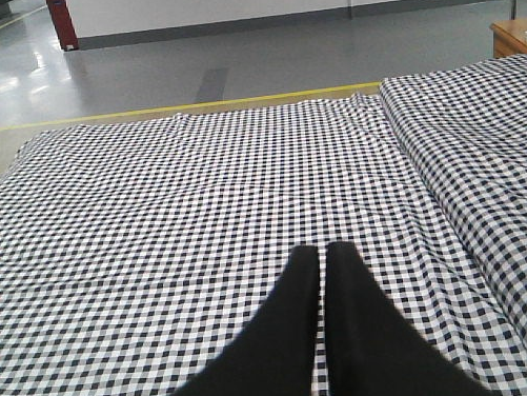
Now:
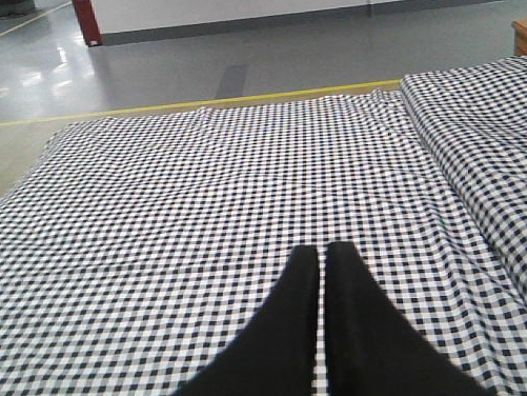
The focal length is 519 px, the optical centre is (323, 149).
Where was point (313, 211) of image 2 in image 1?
[291, 219]
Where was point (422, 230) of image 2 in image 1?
[400, 237]
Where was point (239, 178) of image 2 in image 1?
[215, 187]
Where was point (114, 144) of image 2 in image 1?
[86, 153]
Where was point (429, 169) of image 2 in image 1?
[408, 174]
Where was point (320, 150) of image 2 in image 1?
[298, 156]
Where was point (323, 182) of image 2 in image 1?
[301, 190]
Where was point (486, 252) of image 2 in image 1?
[465, 259]
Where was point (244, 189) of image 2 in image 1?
[220, 197]
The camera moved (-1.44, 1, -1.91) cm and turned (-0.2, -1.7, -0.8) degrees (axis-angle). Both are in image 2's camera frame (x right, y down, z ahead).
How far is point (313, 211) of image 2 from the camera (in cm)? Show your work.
In image 1: (291, 219)
Lens distortion: small
Without the rotation = (291, 219) rotated by (0.2, 1.7, 0.8) degrees = (305, 217)
Parallax in x = 305 - 313 = -8 px, too small to triangulate
Depth by eye ≈ 97.2 cm
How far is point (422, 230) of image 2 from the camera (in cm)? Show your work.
In image 1: (400, 237)
Lens distortion: small
Without the rotation = (400, 237) rotated by (0.2, 1.7, 0.8) degrees = (415, 237)
Parallax in x = 415 - 422 = -7 px, too small to triangulate
Depth by eye ≈ 88.0 cm
